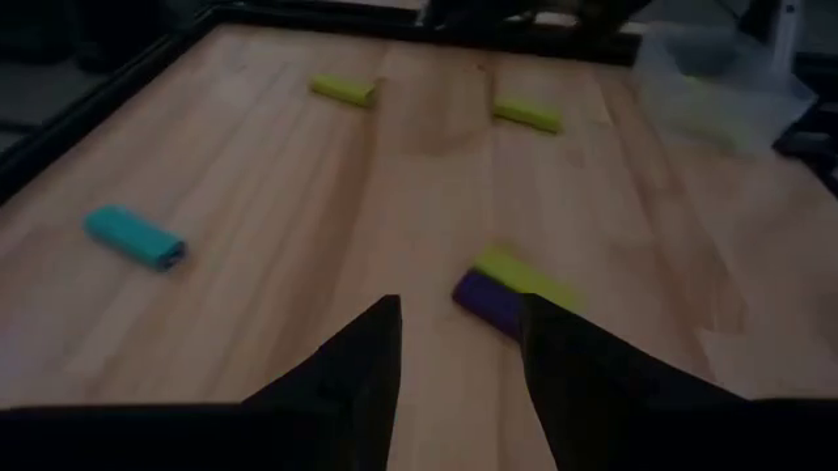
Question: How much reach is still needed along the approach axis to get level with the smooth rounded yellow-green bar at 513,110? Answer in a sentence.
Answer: For the fingertips to be even with the smooth rounded yellow-green bar at 513,110, the arm must advance 38.4 cm.

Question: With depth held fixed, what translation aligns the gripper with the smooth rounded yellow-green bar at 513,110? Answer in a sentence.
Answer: To line the gripper up with the smooth rounded yellow-green bar at 513,110, it should move 8.8 cm to the right and 3.0 cm up.

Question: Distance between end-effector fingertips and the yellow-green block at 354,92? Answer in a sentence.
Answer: Measured at the fingertips, my distance to the yellow-green block at 354,92 is 40.2 cm.

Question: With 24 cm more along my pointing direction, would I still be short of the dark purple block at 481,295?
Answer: No.

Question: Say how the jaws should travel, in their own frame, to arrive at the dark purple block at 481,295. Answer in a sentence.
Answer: Move 2.9 cm to the right, 7.6 cm down and 15.7 cm forward.

